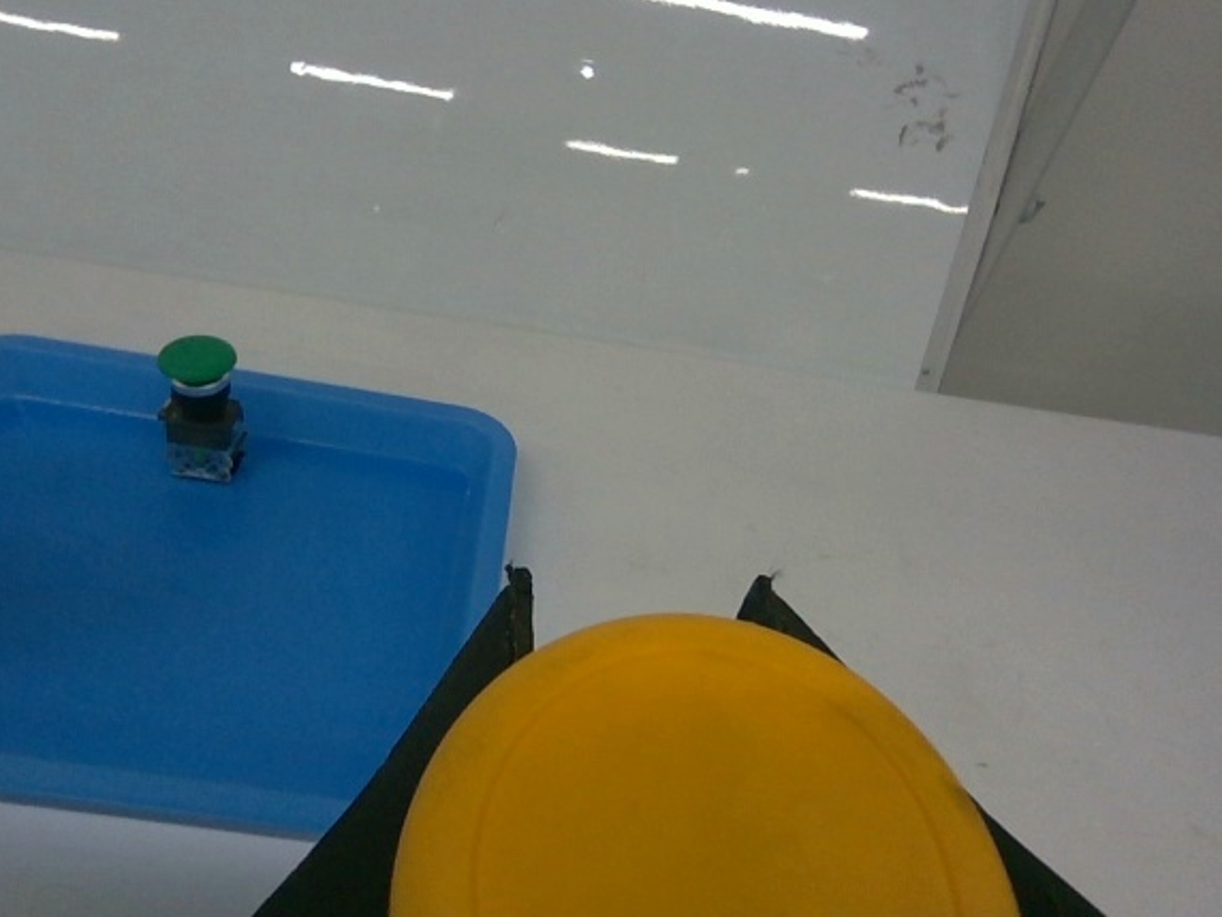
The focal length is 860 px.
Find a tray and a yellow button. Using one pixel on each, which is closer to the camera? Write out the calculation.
Tray: pixel (165, 648), depth ≈ 38.8 cm
Yellow button: pixel (682, 766), depth ≈ 6.5 cm
Depths: 6.5 < 38.8
Closer: yellow button
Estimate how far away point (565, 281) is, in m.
0.659
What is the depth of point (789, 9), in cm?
60.3
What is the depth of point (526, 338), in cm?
64.7
